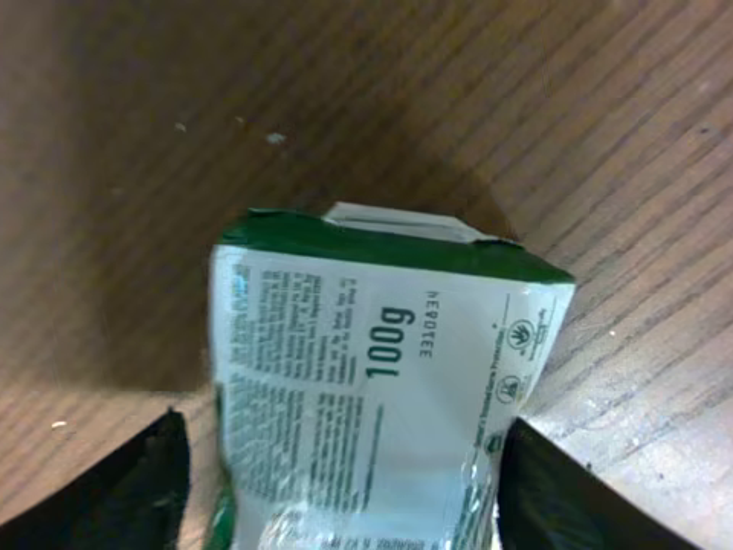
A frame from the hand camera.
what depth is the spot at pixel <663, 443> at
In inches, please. around 4.3 inches
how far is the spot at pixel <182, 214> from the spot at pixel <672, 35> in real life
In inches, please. around 3.8 inches
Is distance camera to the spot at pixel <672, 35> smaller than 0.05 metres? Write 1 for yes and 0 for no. 0
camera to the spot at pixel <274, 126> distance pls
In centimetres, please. around 9.3 centimetres
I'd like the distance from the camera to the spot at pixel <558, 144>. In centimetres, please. around 9.4 centimetres
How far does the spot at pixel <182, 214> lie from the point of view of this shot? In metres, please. around 0.097 metres
